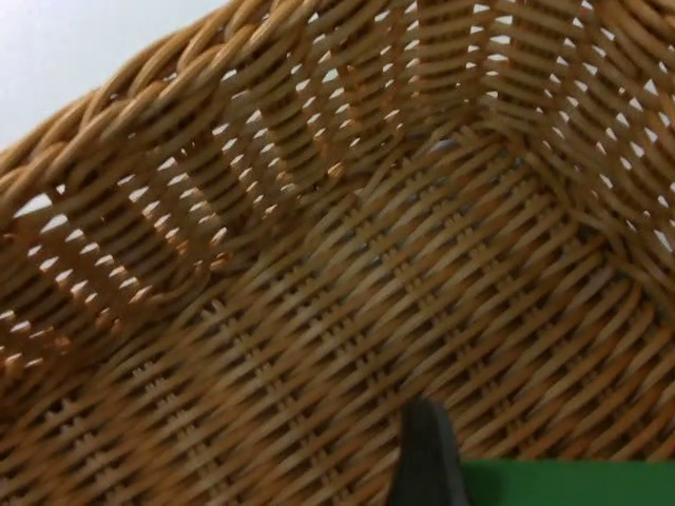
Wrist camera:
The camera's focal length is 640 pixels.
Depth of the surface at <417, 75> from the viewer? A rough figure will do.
18 cm.
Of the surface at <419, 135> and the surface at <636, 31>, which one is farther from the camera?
The surface at <419, 135>.
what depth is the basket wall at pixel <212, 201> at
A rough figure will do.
17 cm.
